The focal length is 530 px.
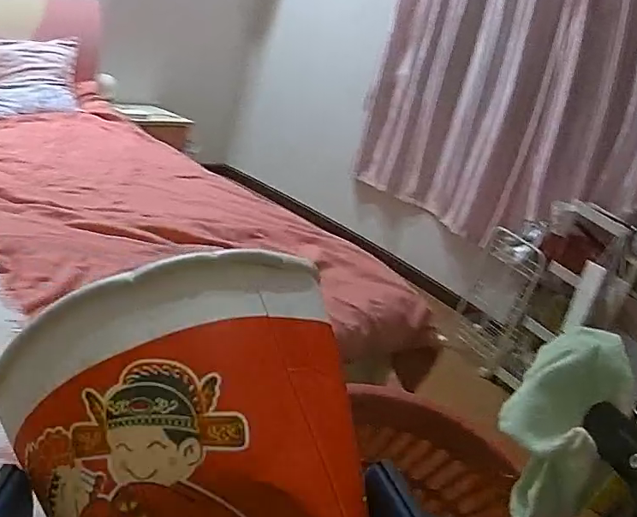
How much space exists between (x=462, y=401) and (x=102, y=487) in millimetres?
1870

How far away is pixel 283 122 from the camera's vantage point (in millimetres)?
3090

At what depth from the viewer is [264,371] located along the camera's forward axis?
98 mm

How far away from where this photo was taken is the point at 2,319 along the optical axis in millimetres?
344

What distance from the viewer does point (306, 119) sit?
2999 millimetres

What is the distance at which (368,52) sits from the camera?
2699mm

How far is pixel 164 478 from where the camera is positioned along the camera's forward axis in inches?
3.36

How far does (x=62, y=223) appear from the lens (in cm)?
110.0

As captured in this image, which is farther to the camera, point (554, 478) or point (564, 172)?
point (564, 172)

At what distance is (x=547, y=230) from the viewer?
1.882 metres

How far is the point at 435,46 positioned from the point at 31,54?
1856 mm

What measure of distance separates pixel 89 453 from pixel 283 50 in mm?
3199

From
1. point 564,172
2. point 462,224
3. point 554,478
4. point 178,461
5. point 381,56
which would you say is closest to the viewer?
point 178,461

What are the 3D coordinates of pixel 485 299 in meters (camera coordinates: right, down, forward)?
(0.796, 0.167, 2.405)

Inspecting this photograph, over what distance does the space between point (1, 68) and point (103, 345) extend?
2.305 m

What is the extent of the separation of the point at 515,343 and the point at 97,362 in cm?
216.8

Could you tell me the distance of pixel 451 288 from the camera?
2587 mm

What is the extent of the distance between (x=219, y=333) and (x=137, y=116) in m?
2.498

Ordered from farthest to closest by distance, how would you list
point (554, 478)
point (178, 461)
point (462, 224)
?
point (462, 224), point (554, 478), point (178, 461)

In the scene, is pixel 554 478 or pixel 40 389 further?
pixel 554 478

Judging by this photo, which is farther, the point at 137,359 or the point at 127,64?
the point at 127,64

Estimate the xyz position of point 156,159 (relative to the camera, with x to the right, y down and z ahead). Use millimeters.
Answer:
(-533, -345, 1706)

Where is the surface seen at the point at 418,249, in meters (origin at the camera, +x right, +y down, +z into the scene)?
(0.514, -0.055, 2.687)
